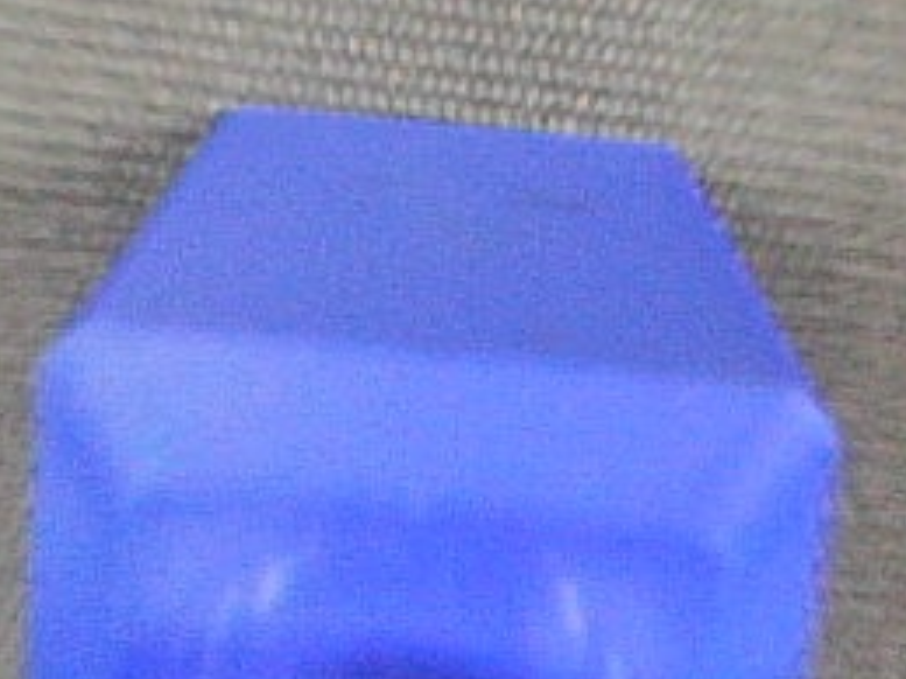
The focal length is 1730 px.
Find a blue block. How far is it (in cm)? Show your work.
Pixel: (439, 446)
Endpoints: (28, 598), (814, 628)
Size in the image = sqrt((814 - 28)^2 + (628 - 598)^2) = 787 px
Real size ≈ 4.7 cm
Depth = focal length * real size / size in the image = 1730 * 4.7 / 787 = 10.3 cm
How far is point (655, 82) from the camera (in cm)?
16.5
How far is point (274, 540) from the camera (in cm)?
9.6
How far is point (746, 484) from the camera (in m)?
0.10
